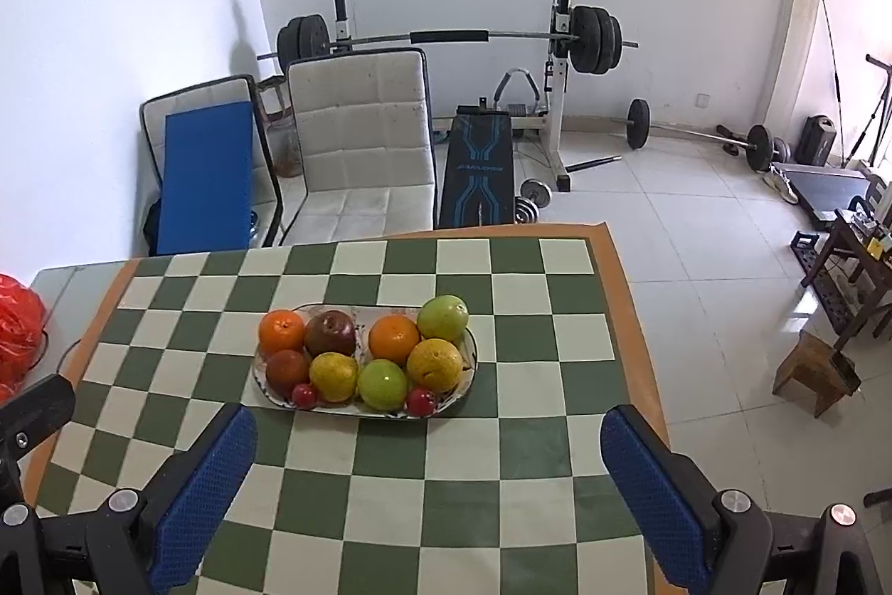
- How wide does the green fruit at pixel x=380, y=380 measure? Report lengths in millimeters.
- 53 mm
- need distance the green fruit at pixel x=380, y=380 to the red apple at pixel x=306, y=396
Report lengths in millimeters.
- 86 mm
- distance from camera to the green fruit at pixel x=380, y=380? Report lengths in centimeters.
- 46.2 cm
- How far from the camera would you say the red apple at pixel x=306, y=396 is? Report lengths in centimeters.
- 46.0 cm
